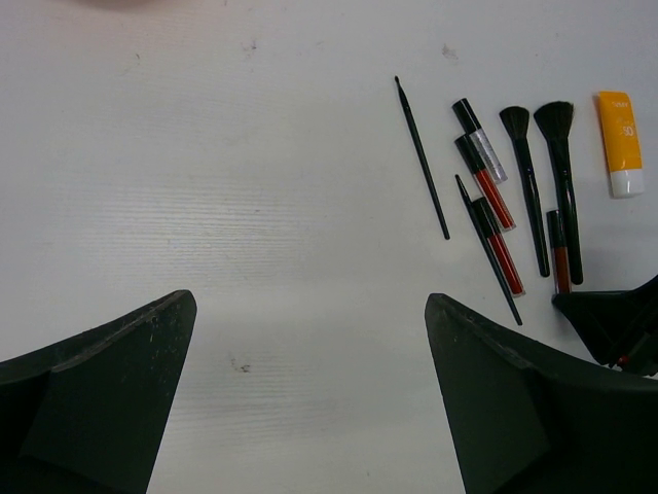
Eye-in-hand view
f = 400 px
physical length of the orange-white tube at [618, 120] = 11.5cm.
